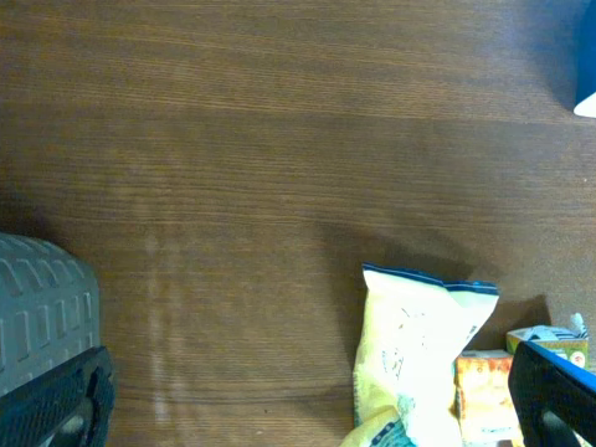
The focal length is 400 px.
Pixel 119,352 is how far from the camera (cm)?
36.6 cm.
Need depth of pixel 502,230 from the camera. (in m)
0.381 m.
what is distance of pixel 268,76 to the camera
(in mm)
379 mm.
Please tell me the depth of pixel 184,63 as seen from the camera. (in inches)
14.8 in.
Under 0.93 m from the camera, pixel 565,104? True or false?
True.
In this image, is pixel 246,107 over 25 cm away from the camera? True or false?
True.
